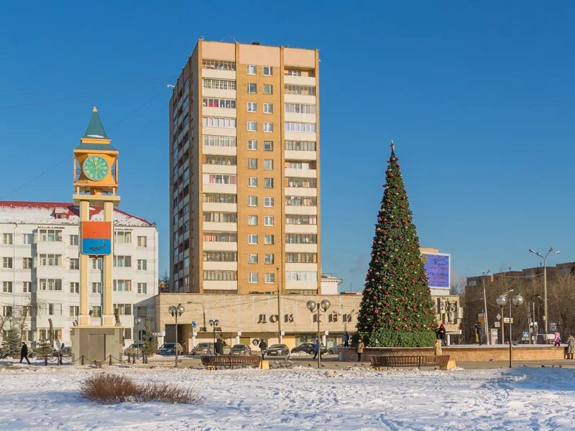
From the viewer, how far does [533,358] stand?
44.4m

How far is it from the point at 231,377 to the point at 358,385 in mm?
7229

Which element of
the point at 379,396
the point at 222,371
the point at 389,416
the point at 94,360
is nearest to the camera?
the point at 389,416

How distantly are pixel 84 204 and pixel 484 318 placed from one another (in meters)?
43.2

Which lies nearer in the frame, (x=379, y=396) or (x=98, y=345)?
(x=379, y=396)

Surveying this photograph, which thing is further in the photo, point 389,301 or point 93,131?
point 93,131

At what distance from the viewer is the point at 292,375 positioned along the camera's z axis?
31.8m

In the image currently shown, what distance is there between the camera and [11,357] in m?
67.2

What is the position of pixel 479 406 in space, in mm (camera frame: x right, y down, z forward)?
(4178, 4163, 18650)

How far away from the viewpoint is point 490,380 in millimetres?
26848

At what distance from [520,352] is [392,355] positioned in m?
11.0

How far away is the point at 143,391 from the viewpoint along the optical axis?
20830 mm

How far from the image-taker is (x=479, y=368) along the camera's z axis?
35646 millimetres

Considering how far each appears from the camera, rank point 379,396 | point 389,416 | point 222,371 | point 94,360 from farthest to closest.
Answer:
point 94,360, point 222,371, point 379,396, point 389,416

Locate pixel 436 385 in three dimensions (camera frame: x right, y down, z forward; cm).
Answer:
(434, 495, 2491)

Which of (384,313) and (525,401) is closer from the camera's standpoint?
(525,401)

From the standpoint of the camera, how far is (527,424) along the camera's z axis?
16.0 m

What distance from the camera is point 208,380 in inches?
1163

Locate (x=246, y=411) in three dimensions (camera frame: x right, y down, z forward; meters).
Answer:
(-0.88, 4.27, 18.68)

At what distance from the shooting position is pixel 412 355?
1374 inches

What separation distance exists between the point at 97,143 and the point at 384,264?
64.8ft

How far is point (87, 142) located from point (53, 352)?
1680cm

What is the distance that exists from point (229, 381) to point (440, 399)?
10396mm
